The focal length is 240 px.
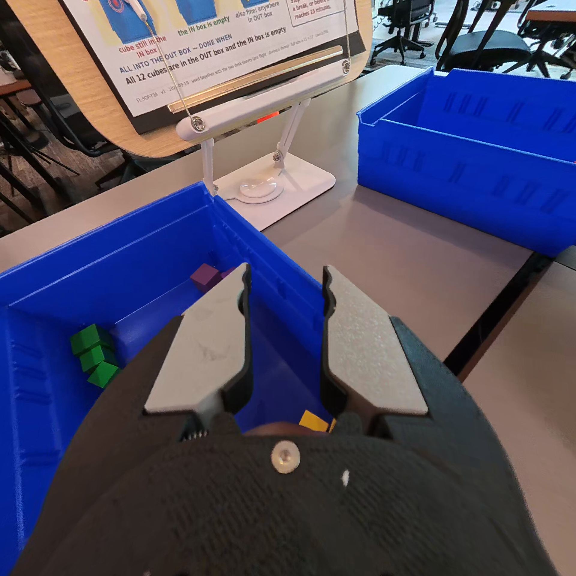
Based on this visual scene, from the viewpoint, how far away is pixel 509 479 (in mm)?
50

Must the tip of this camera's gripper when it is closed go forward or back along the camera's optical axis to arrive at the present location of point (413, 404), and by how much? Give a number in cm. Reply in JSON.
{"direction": "back", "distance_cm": 8.9}

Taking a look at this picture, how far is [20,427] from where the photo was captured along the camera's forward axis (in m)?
0.153

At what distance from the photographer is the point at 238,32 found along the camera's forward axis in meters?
0.225

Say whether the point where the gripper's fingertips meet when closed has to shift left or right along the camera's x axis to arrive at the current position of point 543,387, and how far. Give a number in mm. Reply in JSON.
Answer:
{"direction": "right", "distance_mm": 217}

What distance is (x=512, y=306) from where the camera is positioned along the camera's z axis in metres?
0.252

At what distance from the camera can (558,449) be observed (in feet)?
0.593

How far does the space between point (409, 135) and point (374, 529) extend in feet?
1.175

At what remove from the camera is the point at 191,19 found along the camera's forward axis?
20.5 cm

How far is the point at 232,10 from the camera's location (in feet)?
0.713

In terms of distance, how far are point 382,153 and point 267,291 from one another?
25.3 centimetres

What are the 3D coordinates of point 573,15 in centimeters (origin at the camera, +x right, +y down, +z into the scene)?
(118.6, -113.4, 100.4)

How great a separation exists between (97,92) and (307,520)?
289 millimetres

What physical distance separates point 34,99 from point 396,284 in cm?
194.2

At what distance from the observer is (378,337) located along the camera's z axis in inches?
3.30

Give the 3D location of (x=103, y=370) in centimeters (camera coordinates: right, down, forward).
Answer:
(-17.2, 7.7, 22.5)

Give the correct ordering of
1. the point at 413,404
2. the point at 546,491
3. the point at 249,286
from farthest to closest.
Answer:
the point at 546,491
the point at 249,286
the point at 413,404

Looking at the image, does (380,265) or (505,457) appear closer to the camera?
(505,457)

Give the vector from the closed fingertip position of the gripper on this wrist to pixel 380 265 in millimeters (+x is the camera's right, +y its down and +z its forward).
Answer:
(114, -13, 144)

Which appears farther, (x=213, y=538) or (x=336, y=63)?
(x=336, y=63)

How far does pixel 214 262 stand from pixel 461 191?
1.043 feet

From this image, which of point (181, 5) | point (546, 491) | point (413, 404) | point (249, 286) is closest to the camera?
point (413, 404)

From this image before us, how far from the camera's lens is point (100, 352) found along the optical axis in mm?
236

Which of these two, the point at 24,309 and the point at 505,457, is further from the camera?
the point at 24,309

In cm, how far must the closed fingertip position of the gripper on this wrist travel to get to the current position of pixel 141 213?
17.4

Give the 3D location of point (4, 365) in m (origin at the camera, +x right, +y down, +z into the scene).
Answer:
(-0.202, 0.056, 0.172)

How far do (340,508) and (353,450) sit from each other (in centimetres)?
1.0
